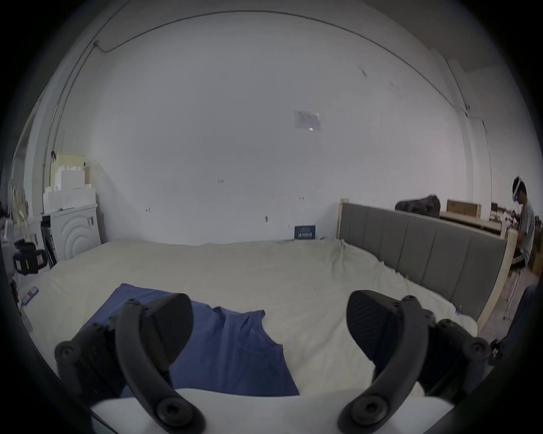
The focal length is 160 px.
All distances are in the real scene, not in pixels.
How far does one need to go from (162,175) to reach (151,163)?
15.9 centimetres

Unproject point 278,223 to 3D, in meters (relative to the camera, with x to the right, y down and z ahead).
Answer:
(0.049, 0.048, 1.229)

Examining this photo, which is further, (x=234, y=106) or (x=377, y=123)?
(x=377, y=123)

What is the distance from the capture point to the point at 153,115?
92.9 cm

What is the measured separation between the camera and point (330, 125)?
1.156 metres

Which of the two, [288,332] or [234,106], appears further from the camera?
[234,106]

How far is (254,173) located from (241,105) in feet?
1.844

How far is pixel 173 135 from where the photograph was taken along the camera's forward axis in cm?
99.9

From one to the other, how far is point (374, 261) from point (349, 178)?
0.796 m

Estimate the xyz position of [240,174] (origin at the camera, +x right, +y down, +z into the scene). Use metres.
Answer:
(-0.229, -0.313, 1.130)

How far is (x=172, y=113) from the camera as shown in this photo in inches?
37.71

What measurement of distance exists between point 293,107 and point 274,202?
0.795 m

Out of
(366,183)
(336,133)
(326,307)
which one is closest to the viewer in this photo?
(326,307)

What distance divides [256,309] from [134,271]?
2.168ft

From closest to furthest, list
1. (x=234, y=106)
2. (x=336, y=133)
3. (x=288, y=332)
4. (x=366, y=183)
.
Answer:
(x=288, y=332)
(x=234, y=106)
(x=336, y=133)
(x=366, y=183)

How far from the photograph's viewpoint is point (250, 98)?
1032 millimetres

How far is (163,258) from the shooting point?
0.809m

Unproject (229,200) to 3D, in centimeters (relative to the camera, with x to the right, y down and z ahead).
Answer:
(-30.9, -12.4, 114.8)

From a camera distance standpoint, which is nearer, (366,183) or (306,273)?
(306,273)

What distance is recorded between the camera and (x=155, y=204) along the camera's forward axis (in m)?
1.065

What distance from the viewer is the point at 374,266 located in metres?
0.684

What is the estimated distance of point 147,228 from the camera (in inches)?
42.54

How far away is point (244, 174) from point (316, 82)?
107.4cm
